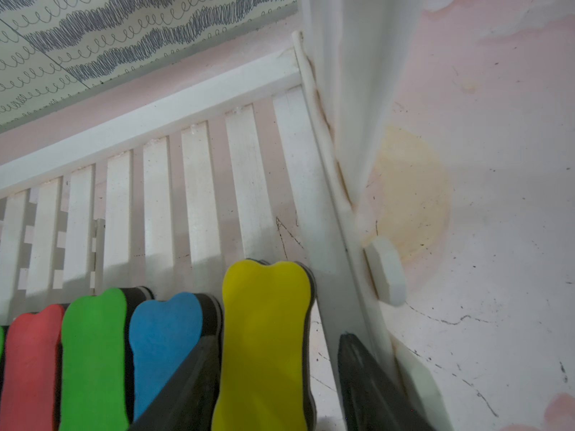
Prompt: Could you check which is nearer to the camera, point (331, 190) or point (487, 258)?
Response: Point (331, 190)

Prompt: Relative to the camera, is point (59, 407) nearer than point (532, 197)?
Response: Yes

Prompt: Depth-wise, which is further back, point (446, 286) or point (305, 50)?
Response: Point (446, 286)

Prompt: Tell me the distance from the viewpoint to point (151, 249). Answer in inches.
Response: 5.5 in

